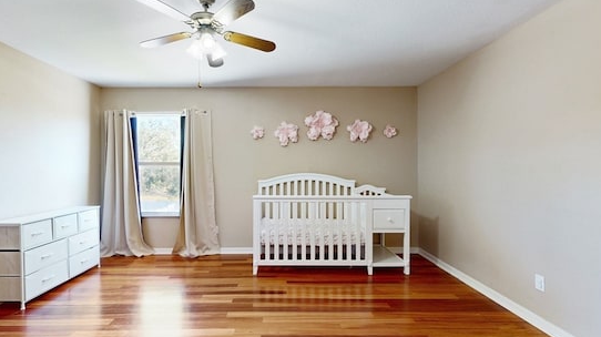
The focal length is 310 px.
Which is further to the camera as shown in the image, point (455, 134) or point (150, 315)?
point (455, 134)

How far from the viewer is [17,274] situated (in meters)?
2.33

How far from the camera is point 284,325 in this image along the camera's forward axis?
7.33ft

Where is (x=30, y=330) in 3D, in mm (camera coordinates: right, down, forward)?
(-1914, 1151, 2047)

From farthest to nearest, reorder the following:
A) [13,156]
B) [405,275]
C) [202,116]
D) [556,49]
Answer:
[202,116] → [405,275] → [13,156] → [556,49]

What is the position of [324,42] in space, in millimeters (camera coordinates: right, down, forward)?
(198, -1090, 2679)

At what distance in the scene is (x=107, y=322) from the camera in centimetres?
220

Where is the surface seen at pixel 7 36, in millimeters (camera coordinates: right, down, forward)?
(-2397, -1082, 2343)

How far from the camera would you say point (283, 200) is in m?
3.41

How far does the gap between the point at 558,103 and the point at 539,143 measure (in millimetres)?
291

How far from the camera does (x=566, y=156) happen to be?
2111 millimetres

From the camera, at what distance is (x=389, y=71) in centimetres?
355

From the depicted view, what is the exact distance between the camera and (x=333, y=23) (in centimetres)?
232

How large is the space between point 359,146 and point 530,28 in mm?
2169

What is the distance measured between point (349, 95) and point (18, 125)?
366 cm

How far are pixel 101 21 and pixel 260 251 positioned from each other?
2539 millimetres

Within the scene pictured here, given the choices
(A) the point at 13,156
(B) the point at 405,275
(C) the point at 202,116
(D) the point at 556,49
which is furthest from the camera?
(C) the point at 202,116

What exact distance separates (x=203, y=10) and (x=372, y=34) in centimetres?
133

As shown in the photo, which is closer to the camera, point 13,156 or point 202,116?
point 13,156

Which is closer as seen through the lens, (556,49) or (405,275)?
(556,49)

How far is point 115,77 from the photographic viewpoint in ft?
11.4

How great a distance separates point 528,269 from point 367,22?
86.5 inches

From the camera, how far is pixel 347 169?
420 centimetres
